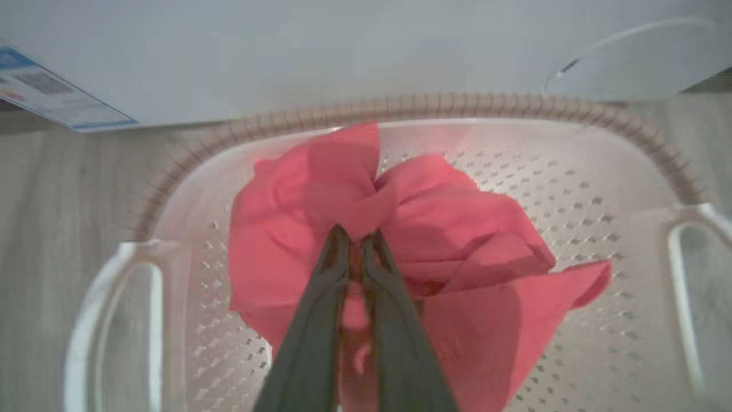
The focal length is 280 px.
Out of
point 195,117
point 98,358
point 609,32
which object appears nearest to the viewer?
point 98,358

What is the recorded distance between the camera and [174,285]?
0.557ft

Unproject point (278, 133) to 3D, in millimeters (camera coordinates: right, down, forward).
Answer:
(-49, -37, 159)

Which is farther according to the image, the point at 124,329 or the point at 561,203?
the point at 561,203

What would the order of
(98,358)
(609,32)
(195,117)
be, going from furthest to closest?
1. (195,117)
2. (609,32)
3. (98,358)

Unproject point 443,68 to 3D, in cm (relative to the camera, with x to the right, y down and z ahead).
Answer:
(5.5, -9.1, 19.6)

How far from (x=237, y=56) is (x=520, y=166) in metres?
0.199

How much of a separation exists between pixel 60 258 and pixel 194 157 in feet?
1.006

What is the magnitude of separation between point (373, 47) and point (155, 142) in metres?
0.282

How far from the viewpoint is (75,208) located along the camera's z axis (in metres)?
0.310

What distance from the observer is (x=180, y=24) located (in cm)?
14.6

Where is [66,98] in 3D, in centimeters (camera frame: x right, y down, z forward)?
(-23.6, -7.8, 20.8)

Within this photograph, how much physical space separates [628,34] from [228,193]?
27.1 centimetres

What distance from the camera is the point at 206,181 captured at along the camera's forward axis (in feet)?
0.532

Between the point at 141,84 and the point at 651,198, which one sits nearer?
the point at 651,198

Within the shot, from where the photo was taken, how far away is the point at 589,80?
218 mm

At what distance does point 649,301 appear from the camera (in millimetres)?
151

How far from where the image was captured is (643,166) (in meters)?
0.142

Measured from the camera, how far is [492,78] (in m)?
0.209

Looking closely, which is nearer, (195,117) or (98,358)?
(98,358)

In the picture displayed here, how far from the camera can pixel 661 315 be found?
0.144 m

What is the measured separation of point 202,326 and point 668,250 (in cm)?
28.4

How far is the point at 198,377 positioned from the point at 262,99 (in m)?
0.205
